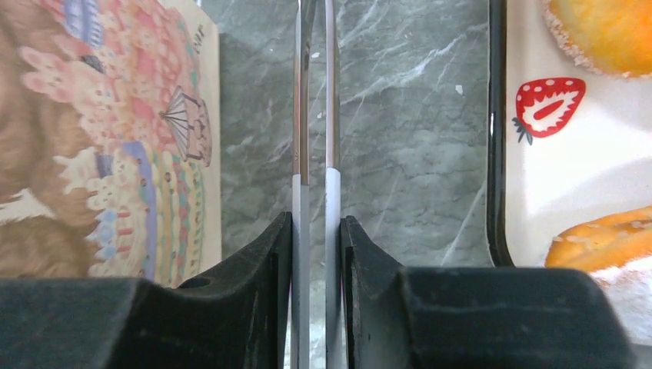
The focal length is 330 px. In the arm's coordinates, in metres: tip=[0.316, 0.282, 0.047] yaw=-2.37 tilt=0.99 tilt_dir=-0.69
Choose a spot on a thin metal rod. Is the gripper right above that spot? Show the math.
Thin metal rod: at (300, 218)
Going straight down, the gripper lands at: (333, 223)
Offset right in the image ≈ -0.004 m
Offset up in the image ≈ 0.003 m
Image right, in the arm's axes = (cos(yaw), sin(yaw)) = (cos(-2.37), sin(-2.37)) = (-0.717, -0.697)
Image up, in the arm's axes = (-sin(yaw), cos(yaw)) = (0.697, -0.717)
Move = offset right · image right + offset up · image up = -0.004 · (-0.717, -0.697) + 0.003 · (0.697, -0.717) = (0.005, 0.001) m
Target = tip + move = (0.316, 0.282) + (0.005, 0.001) = (0.321, 0.283) m
Length of the move = √(0.005² + 0.001²) = 0.005 m
Lined up (within 0.02 m)? 0.005 < 0.02, so yes
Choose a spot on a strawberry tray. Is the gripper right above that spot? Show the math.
Strawberry tray: at (569, 173)
Going straight down, the gripper lands at: (333, 223)
Offset right in the image ≈ 0.122 m
Offset up in the image ≈ 0.026 m
Image right, in the arm's axes = (cos(yaw), sin(yaw)) = (cos(-2.37), sin(-2.37)) = (-0.717, -0.697)
Image up, in the arm's axes = (-sin(yaw), cos(yaw)) = (0.697, -0.717)
Move = offset right · image right + offset up · image up = 0.122 · (-0.717, -0.697) + 0.026 · (0.697, -0.717) = (-0.069, -0.104) m
Target = tip + move = (0.316, 0.282) + (-0.069, -0.104) = (0.247, 0.178) m
Length of the move = √((-0.069)² + (-0.104)²) = 0.125 m
Lined up (within 0.02 m)? 0.125 ≥ 0.02, so no
